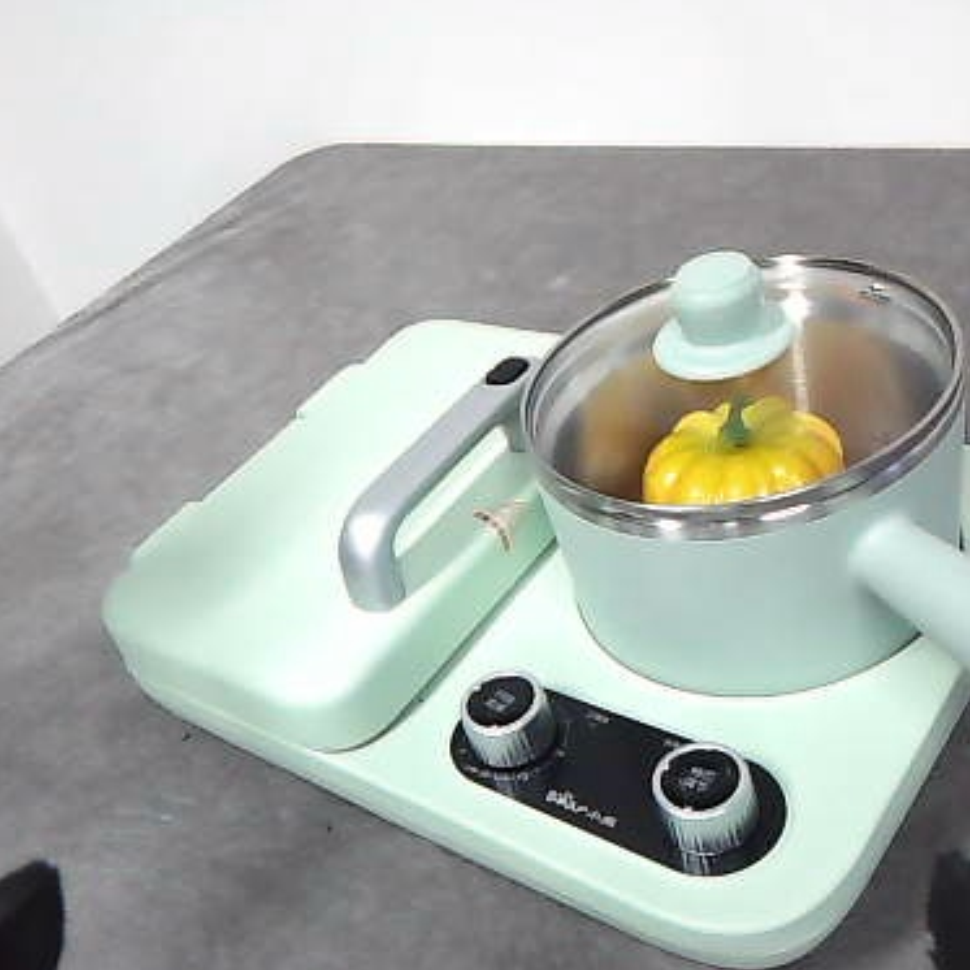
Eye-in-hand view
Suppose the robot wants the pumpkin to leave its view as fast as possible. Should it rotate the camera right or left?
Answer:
Left.
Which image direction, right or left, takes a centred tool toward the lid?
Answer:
Right.
